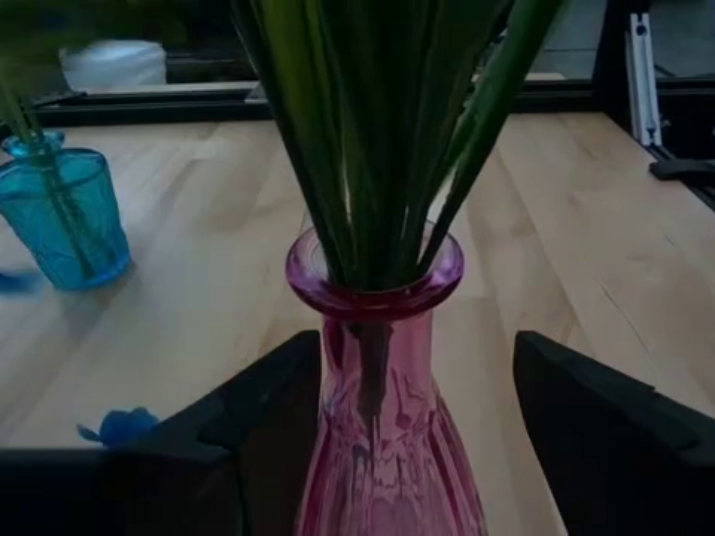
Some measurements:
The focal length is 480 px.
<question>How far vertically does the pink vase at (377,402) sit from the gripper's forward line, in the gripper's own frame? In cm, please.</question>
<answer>1.0 down</answer>
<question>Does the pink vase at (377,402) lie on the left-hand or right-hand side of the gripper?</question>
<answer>left</answer>
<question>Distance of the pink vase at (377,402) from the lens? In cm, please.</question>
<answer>11.0</answer>
